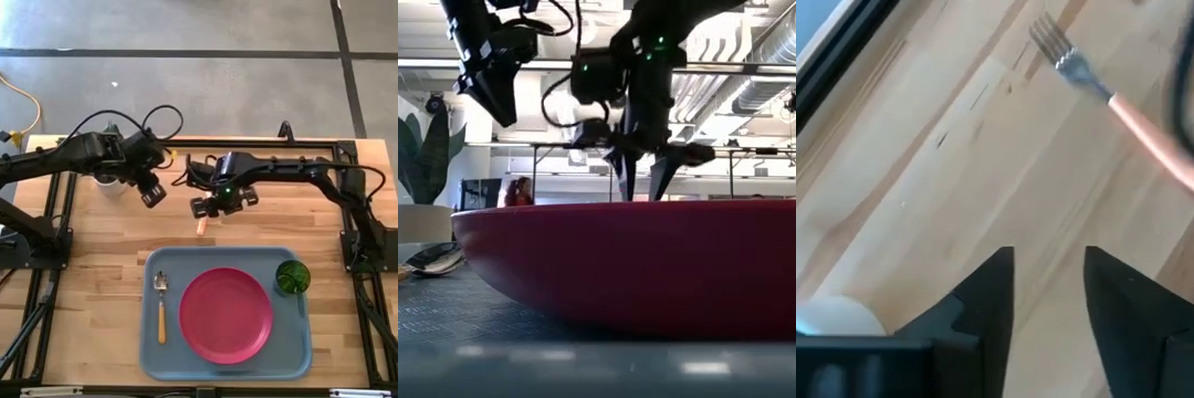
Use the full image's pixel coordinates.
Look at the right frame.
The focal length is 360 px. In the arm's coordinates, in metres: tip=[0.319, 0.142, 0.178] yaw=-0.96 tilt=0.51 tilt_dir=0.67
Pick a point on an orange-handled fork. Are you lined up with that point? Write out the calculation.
Orange-handled fork: at (1123, 110)
Going straight down, the gripper lands at: (1042, 263)
Error right in the image: about 0.071 m
Error up in the image: about 0.130 m
Image right, in the arm's axes = (cos(yaw), sin(yaw)) = (cos(-0.96), sin(-0.96)) = (0.574, -0.819)
Image up, in the arm's axes = (-sin(yaw), cos(yaw)) = (0.819, 0.574)
Move = error right * image right + error up * image up = 0.071 * (0.574, -0.819) + 0.130 * (0.819, 0.574) = (0.147, 0.016) m
Target = tip + move = (0.319, 0.142) + (0.147, 0.016) = (0.466, 0.158) m
Distance to move = sqrt(0.147^2 + 0.016^2) = 0.148 m
Lined up (within 0.02 m)? 0.148 >= 0.02, so no
